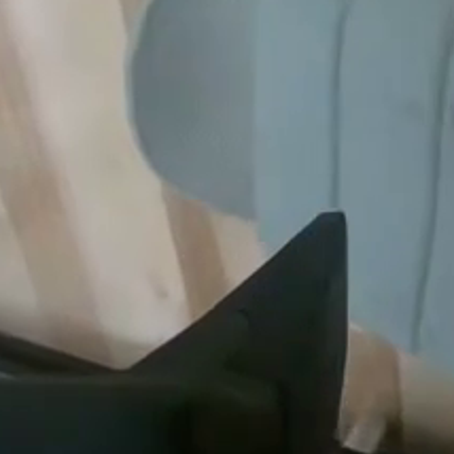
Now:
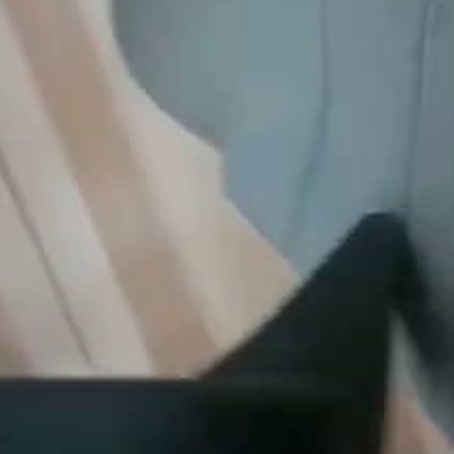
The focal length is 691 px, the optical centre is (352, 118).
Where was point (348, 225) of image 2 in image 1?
moved
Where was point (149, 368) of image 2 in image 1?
out of view
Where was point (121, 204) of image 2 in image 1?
out of view
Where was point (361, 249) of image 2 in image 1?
on the gripper
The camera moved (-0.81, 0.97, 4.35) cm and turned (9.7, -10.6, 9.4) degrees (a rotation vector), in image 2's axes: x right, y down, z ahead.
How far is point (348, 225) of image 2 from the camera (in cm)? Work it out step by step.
In image 1: it moved, so can't triangulate
Depth by eye ≈ 10.9 cm
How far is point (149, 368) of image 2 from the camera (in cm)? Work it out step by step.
In image 1: out of view, so can't triangulate
Depth by eye ≈ 25.7 cm
